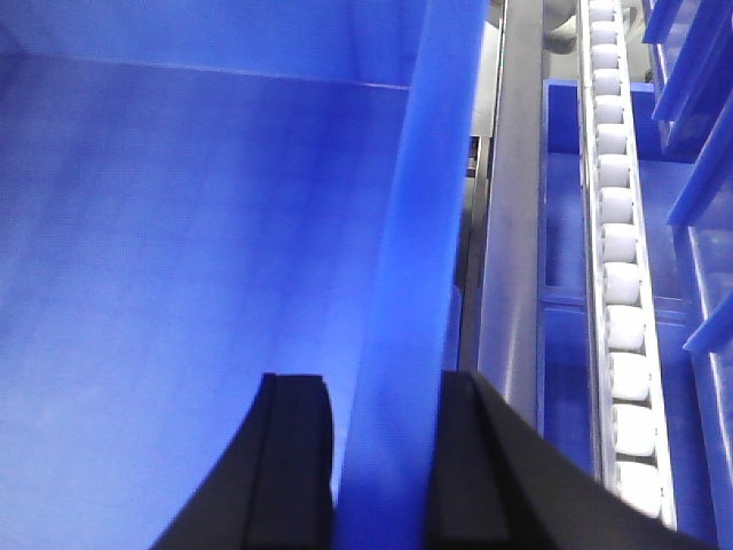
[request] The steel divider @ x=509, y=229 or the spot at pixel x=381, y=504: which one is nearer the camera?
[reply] the spot at pixel x=381, y=504
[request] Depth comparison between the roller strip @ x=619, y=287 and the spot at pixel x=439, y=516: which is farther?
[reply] the roller strip @ x=619, y=287
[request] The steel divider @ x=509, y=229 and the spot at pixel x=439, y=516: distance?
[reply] around 31.3 cm
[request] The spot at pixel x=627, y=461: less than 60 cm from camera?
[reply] yes
